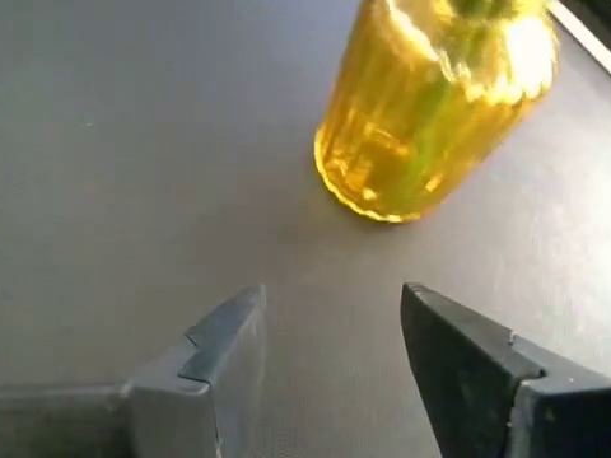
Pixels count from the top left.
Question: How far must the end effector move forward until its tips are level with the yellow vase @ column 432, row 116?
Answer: About 1.0 inches

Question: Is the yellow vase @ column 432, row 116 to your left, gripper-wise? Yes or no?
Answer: No

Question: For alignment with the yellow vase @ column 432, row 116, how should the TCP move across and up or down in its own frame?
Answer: Right by 1.0 inches, up by 1.8 inches

